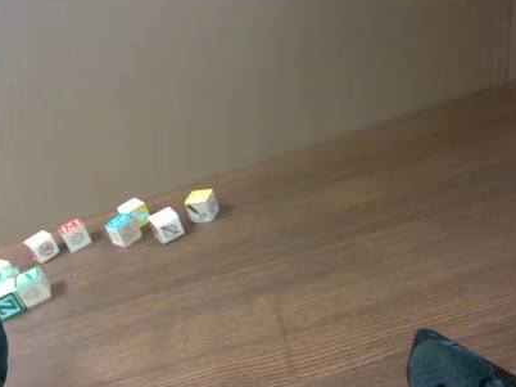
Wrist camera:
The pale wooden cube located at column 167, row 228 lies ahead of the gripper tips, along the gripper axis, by 37.2 centimeters.
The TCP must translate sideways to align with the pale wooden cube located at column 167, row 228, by 5.1 centimeters to the left.
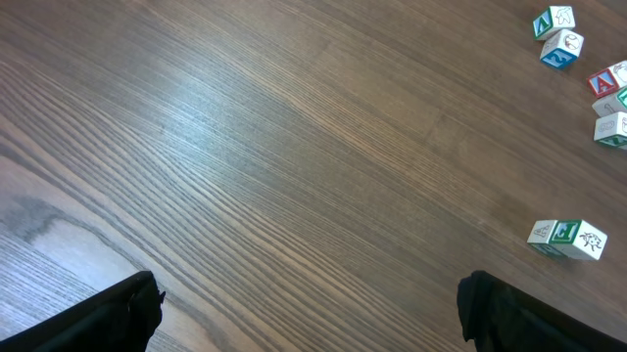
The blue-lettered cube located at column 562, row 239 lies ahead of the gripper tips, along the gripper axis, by 19.3 centimeters.
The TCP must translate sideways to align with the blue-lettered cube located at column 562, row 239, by 25.7 centimeters to the right.
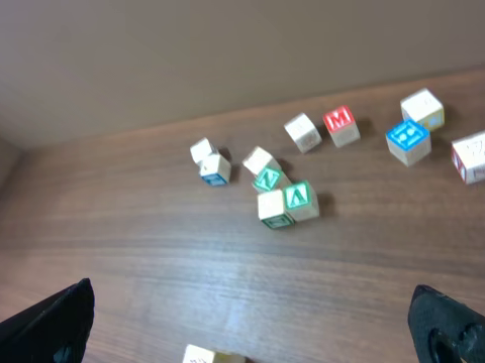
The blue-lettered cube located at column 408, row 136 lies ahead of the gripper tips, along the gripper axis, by 24.7 centimeters.
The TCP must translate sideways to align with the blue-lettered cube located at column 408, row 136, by 15.7 centimeters to the right.
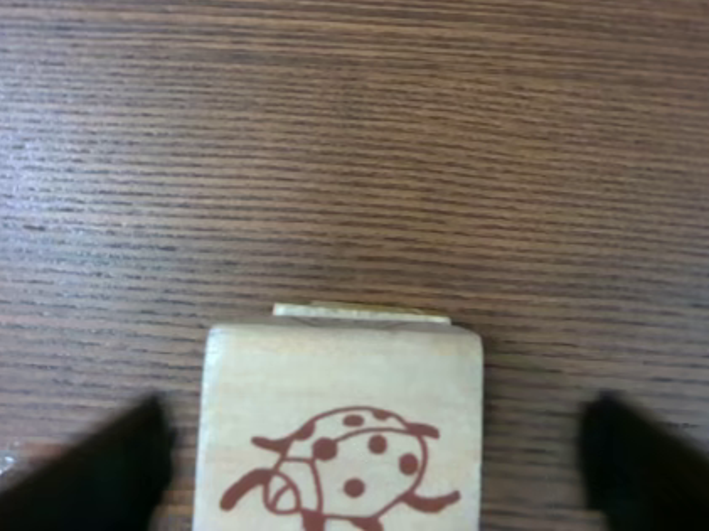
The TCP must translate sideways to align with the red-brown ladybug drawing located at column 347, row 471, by 0.3 centimeters to the left.
